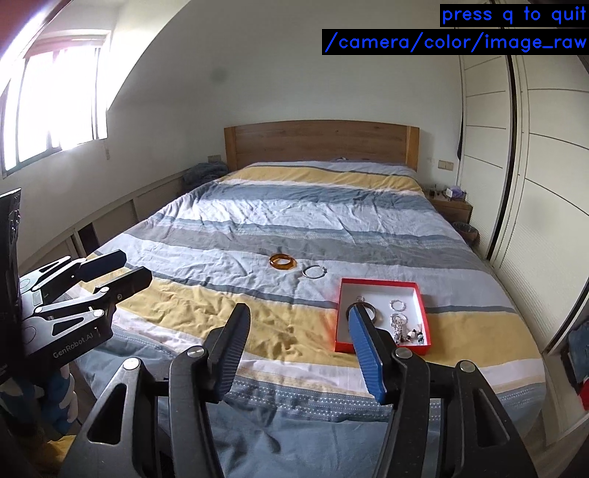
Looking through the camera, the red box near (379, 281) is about 56.1 centimetres away.
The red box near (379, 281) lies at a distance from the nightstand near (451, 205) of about 154.7 centimetres.
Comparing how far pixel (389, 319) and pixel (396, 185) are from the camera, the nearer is pixel (389, 319).
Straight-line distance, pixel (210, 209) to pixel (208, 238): 38.0 centimetres.
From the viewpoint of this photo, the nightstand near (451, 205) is 157.9 centimetres away.
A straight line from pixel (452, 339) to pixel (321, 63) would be 224.1 centimetres long.
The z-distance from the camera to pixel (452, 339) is 40.2 centimetres.
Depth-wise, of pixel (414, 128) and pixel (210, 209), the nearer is pixel (210, 209).
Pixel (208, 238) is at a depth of 88.3 centimetres.
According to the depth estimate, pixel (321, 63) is 154.9 centimetres from the camera.
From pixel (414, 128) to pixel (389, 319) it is 185.5 centimetres.
